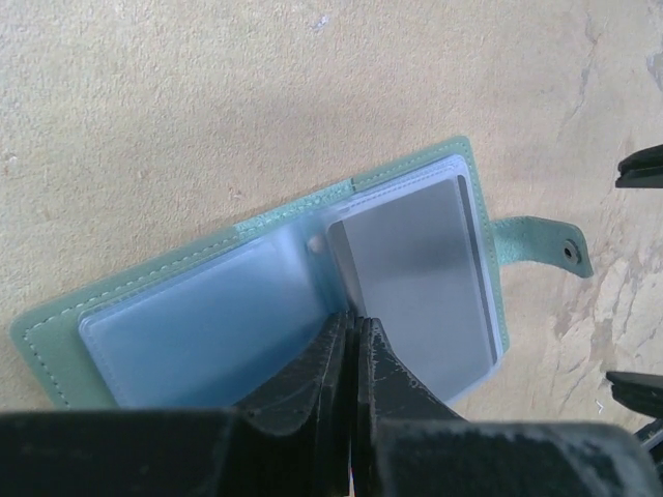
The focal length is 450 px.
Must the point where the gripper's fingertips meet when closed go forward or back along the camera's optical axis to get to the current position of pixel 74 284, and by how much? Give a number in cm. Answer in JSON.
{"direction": "back", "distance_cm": 2.6}

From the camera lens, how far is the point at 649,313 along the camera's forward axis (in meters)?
0.285

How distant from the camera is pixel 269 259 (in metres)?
0.139

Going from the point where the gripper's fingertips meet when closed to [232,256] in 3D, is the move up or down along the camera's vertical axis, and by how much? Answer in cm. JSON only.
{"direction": "up", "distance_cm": 2.3}

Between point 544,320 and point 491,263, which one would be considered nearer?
point 491,263

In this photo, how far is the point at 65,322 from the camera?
0.119m

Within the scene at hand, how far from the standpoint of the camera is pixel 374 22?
15.4 centimetres

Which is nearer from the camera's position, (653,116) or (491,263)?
(491,263)

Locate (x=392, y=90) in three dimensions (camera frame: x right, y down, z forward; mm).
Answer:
(22, -57, 161)

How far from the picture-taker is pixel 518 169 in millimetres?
200

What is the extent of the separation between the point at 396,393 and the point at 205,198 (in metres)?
0.083

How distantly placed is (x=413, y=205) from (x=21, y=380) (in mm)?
123

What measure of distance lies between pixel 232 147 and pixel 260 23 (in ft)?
0.125

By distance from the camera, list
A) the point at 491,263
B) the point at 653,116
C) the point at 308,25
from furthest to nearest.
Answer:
the point at 653,116
the point at 491,263
the point at 308,25

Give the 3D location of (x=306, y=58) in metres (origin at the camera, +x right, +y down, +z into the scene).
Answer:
(-0.008, -0.061, 0.144)

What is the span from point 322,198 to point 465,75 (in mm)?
83

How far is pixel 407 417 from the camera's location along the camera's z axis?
0.071 m

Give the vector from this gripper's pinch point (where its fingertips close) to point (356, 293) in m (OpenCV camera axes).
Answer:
(0.000, -0.010, 0.003)

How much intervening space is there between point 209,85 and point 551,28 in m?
0.164

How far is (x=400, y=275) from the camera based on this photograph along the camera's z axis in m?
0.158

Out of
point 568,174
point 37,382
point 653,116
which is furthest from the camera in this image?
point 653,116

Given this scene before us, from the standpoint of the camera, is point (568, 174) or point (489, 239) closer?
point (489, 239)

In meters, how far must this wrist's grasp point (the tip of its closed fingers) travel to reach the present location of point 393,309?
0.017

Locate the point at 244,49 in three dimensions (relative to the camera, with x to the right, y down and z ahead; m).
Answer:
(-0.025, -0.059, 0.135)

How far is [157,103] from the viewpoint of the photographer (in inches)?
4.95

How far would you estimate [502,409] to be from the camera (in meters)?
0.216

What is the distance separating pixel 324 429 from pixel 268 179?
0.306ft
